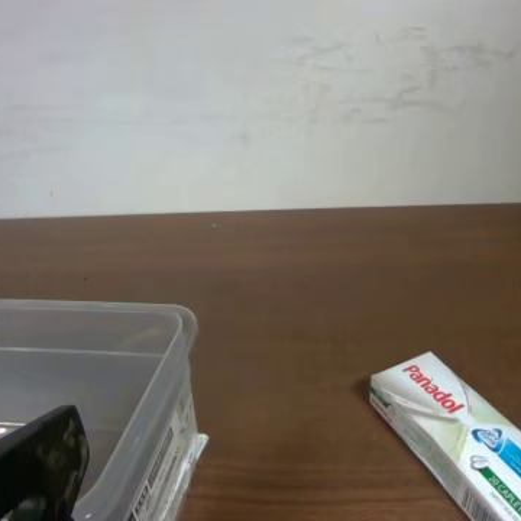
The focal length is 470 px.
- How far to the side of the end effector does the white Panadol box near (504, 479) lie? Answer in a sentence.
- That's 3.8 inches right.
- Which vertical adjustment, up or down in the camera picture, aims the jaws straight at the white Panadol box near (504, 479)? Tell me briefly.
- Down in the wrist-cam view.
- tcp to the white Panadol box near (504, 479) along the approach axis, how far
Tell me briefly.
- Close to 3.9 inches.
